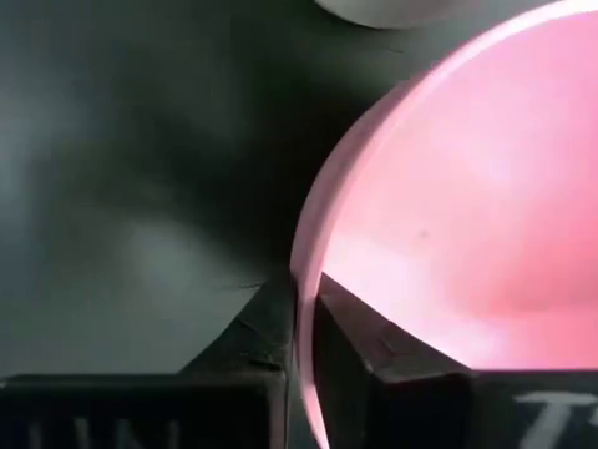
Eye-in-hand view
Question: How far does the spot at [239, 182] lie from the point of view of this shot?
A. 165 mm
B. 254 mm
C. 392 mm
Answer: A. 165 mm

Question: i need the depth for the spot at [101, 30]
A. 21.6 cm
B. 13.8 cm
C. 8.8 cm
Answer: B. 13.8 cm

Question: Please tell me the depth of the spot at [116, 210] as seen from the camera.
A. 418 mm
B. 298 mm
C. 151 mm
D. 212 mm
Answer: C. 151 mm

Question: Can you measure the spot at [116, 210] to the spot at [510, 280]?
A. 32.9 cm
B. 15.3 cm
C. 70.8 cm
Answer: B. 15.3 cm

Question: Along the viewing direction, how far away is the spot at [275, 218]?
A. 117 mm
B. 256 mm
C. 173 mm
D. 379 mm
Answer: C. 173 mm

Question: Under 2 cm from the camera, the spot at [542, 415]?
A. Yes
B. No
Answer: B. No

